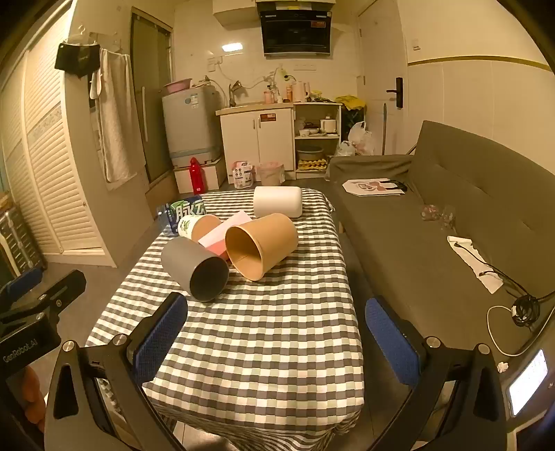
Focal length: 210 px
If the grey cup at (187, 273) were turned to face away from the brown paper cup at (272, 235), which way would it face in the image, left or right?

left

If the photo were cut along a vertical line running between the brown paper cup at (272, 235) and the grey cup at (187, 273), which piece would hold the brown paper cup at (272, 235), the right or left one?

right

